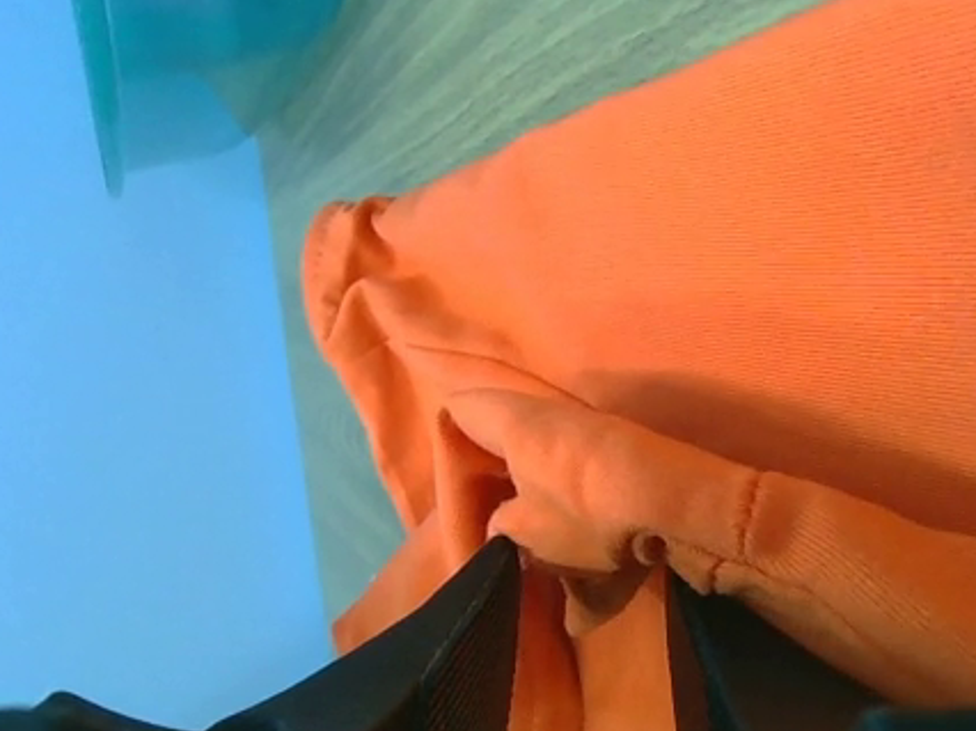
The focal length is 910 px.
Q: How far does the orange cloth located at (919, 321) sit from the gripper fingertips (cm)? Leave out the unit.
A: 7.0
